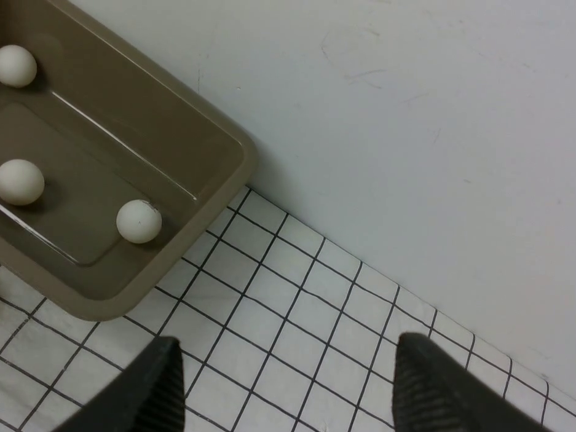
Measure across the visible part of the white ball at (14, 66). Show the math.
Actual size ≈ 3.9 cm
Opposite edges: (14, 45), (14, 86)
Size in pixels = 86 - 45 = 41 px
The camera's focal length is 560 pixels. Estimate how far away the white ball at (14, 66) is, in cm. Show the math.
Distance = focal length * actual size / size in pixels = 560 * 3.9 / 41 = 53.3 cm
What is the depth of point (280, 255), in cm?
56.8
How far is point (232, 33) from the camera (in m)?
0.473
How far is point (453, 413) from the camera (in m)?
0.084
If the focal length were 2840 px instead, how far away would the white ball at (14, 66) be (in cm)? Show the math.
Distance = focal length * actual size / size in pixels = 2840 * 3.9 / 41 = 270.1 cm
